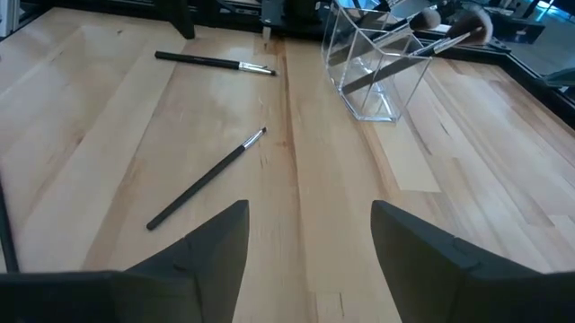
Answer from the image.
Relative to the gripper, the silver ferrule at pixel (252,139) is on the left.
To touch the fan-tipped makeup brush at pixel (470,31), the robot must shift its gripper 151 mm to the right, 75 mm up and 181 mm forward.
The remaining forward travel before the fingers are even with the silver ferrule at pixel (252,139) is 167 mm.
